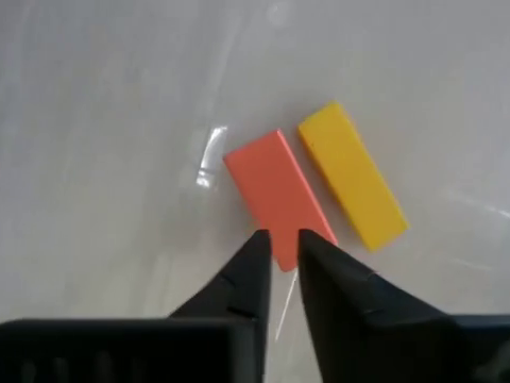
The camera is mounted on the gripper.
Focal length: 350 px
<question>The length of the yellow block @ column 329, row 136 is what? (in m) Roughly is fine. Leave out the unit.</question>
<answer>0.07</answer>
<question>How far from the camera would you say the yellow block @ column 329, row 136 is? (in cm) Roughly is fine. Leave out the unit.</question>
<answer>17</answer>
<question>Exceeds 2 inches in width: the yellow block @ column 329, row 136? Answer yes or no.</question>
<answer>no</answer>
